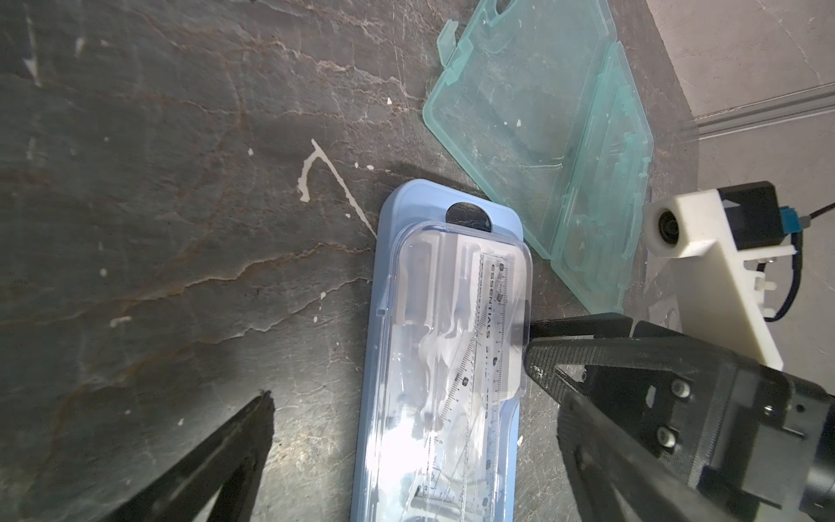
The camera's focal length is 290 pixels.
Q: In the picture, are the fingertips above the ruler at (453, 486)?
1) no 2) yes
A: 2)
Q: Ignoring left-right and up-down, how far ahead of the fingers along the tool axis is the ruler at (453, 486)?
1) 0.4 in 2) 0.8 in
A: 2)
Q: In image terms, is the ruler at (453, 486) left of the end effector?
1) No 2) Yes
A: 1)
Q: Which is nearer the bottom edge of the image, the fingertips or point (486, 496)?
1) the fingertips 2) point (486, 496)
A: 2)
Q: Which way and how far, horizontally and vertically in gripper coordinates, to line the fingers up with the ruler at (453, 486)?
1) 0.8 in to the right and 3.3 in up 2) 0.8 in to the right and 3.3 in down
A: 2)
